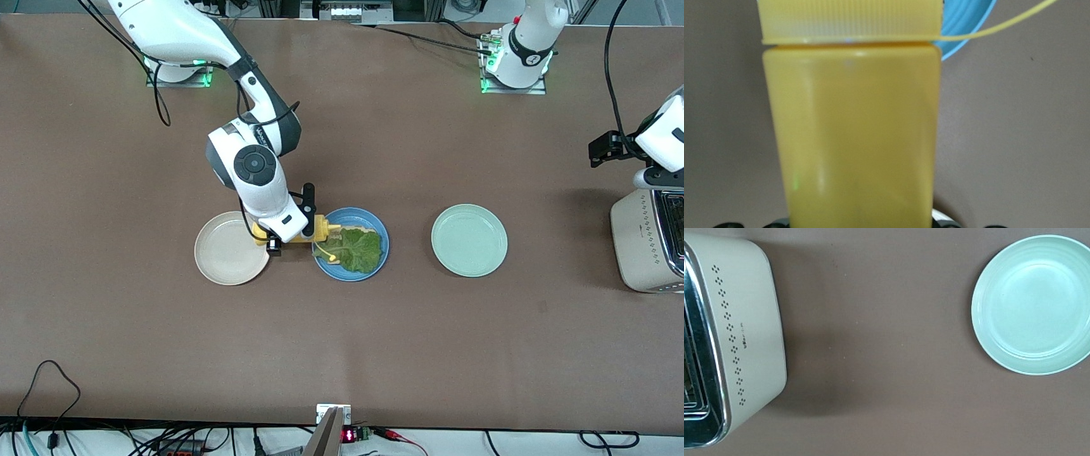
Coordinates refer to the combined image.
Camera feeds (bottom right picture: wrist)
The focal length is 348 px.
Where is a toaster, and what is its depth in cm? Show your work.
Location: (732, 334)
Opposite edges: (705, 236), (705, 445)
Size in the image = 445 - 236 = 209 px
True size ≈ 24.1 cm
Depth = focal length * true size / size in the image = 348 * 24.1 / 209 = 40.1 cm
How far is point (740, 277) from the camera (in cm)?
42.9
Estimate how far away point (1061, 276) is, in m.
0.494
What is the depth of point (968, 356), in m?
0.539
